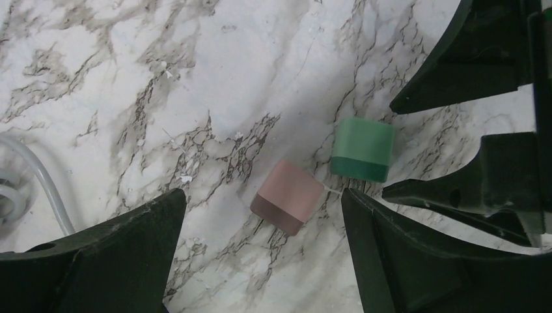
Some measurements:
> Is the green plug at pixel (362, 149) horizontally offset to the right of the gripper?
yep
> Horizontally, is the pink plug at pixel (288, 206) to the left or right of the gripper in the frame?
right
> If someone slid the pink plug at pixel (288, 206) over to the green plug at pixel (362, 149), would it travel up or down in the frame?
up
> Would the fingertips move past the pink plug at pixel (288, 206) with the gripper advancing 50mm?
yep
